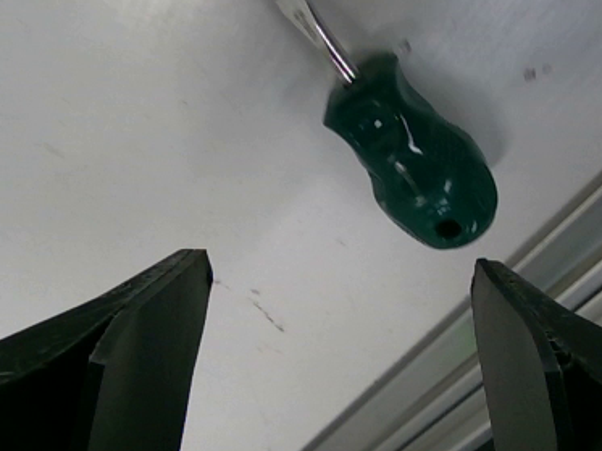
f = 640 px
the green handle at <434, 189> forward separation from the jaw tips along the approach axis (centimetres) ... 3.1
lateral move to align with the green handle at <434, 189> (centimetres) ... right: 2.6
